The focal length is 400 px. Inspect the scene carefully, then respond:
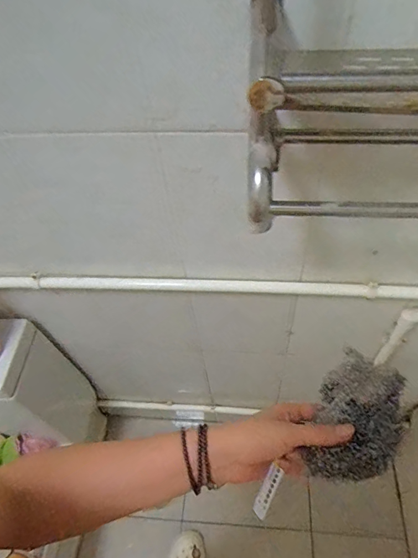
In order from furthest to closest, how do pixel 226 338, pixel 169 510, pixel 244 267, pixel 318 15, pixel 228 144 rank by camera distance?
pixel 169 510 > pixel 226 338 > pixel 244 267 > pixel 228 144 > pixel 318 15

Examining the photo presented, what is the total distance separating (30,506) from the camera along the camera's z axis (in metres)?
0.338

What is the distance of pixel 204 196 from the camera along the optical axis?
1.795 ft

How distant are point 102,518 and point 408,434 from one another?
1.084 meters

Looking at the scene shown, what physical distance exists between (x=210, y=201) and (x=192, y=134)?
11.1 centimetres

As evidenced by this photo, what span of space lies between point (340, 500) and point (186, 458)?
1049 mm

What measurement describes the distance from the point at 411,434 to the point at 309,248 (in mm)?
858

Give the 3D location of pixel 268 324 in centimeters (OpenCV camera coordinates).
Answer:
(12.8, 9.6, 85.4)

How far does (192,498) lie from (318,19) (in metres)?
1.316

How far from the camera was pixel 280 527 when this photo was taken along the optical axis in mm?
1215

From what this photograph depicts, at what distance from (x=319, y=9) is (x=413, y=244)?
0.374 meters

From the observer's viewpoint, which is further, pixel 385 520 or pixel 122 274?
pixel 385 520

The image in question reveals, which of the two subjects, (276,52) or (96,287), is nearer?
(276,52)

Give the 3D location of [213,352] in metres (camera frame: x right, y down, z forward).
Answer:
(0.011, 0.173, 0.938)

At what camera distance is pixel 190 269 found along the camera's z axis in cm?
67.3

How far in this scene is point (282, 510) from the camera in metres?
1.230

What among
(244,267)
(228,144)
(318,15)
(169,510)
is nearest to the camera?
(318,15)

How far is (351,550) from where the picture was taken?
1.132 m

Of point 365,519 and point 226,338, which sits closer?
point 226,338

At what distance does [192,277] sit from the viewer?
2.247 ft

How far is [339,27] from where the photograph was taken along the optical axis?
0.355 metres

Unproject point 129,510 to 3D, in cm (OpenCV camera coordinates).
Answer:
(-7.4, 21.4, 37.3)

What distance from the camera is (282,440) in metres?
0.382
